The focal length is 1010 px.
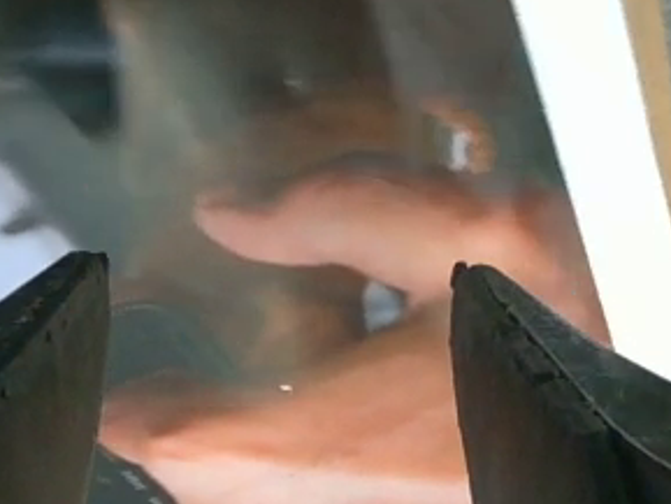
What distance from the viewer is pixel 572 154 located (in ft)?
0.58

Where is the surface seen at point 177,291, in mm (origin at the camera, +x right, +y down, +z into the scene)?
(-29, 7, 184)

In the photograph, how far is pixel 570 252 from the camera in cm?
19.2

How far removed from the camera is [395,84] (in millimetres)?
162

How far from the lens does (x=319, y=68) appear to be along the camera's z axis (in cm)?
15.8

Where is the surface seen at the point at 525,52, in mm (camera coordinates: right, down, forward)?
(31, -32, 161)

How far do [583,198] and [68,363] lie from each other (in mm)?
102

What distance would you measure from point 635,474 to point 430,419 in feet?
0.48

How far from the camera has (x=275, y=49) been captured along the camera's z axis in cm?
15.5

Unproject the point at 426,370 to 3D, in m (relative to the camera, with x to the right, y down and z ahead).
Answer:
(0.018, 0.024, 0.208)

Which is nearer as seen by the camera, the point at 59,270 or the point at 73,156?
the point at 59,270

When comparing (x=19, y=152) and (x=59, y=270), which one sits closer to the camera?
(x=59, y=270)

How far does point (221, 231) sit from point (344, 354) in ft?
0.13

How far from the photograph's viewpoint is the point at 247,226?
0.581 feet

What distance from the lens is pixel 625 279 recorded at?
0.20 m

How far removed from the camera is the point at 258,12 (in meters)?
0.15

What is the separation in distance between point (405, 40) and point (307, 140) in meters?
0.02

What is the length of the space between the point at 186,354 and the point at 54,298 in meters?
0.07

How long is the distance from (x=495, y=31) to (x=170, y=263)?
0.07 metres

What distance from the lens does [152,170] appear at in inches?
6.54
